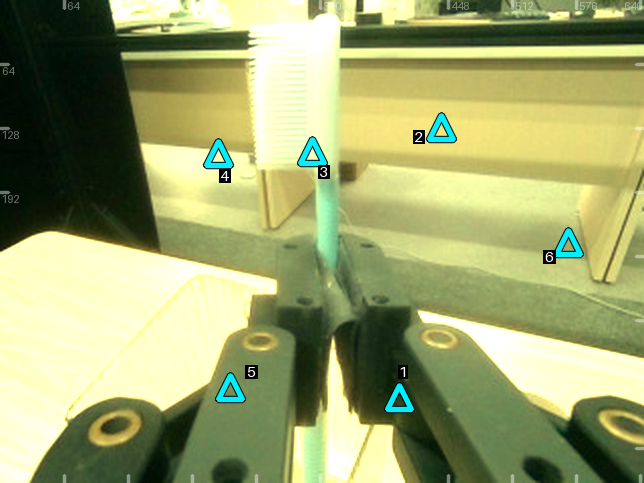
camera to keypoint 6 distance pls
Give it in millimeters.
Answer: 1731 mm
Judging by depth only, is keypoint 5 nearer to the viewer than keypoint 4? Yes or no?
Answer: yes
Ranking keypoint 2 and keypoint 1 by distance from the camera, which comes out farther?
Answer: keypoint 2
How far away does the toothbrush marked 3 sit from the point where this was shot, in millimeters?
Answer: 89 mm
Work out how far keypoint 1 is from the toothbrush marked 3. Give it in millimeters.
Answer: 49 mm
